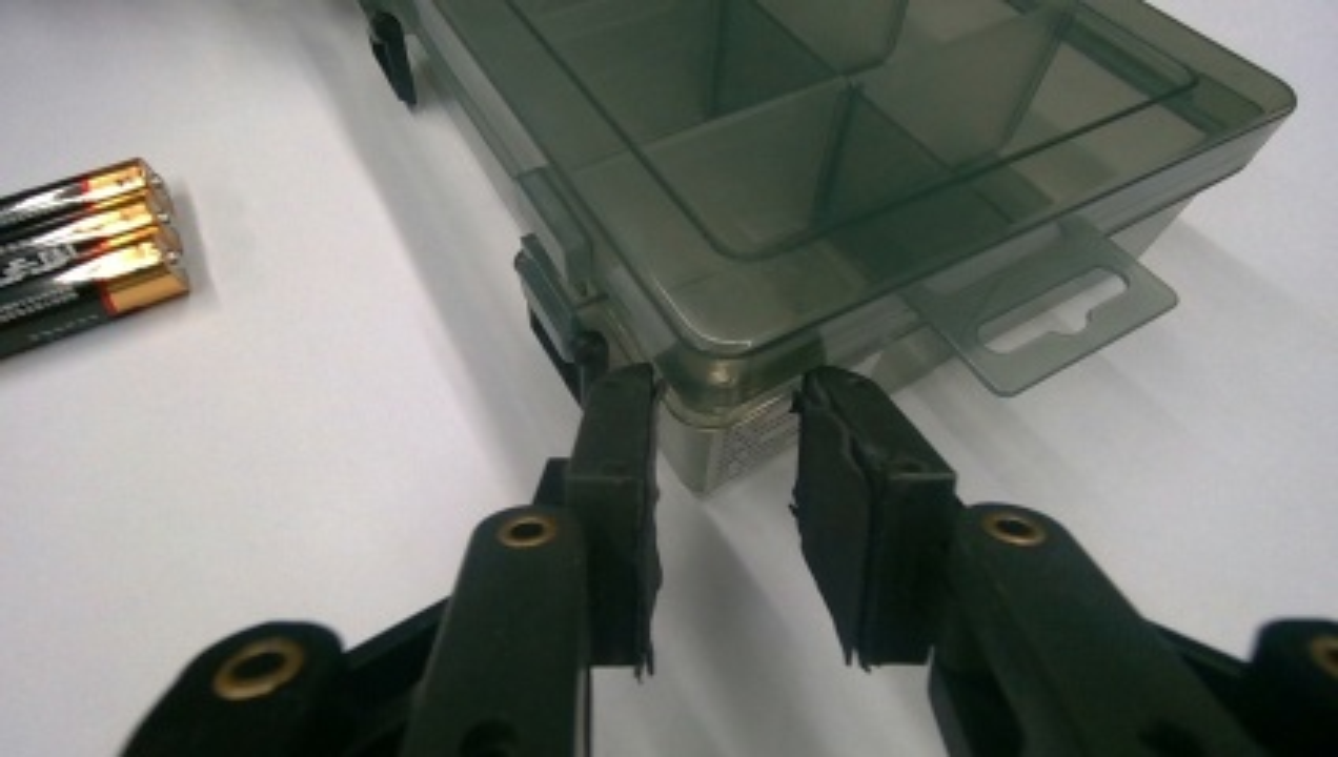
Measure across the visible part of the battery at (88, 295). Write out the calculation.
Real span ≈ 1.2 cm
Opposite edges: (78, 266), (98, 322)
Span in the image = sqrt((98 - 78)^2 + (322 - 266)^2) = 59 px
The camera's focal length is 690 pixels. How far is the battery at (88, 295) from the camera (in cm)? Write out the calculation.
Depth = focal length * real span / span in the image = 690 * 1.2 / 59 = 14.0 cm
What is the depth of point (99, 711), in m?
0.113
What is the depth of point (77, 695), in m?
0.114
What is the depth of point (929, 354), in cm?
13.1
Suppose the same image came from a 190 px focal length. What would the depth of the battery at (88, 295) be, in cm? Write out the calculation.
Depth = focal length * real span / span in the image = 190 * 1.2 / 59 = 3.9 cm
